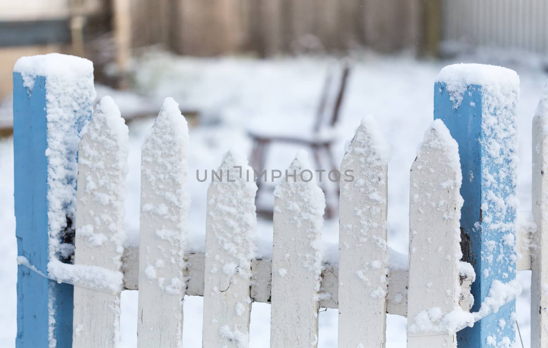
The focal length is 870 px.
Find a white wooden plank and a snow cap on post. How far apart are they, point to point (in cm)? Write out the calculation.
White wooden plank: at (264, 283), depth ≈ 158.8 cm
Snow cap on post: at (478, 77), depth ≈ 150.0 cm
Offset across the image ≈ 51.7 cm
Depth offset = 158.8 - 150.0 = 8.8 cm
Total distance = √(offset across the image² + depth offset²) = √(51.7² + 8.8²) = 52.4 cm
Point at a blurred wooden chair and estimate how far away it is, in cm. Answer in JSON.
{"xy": [311, 137], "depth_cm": 415.7}
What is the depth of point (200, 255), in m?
1.613
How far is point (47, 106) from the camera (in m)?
1.660
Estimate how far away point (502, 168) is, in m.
1.547
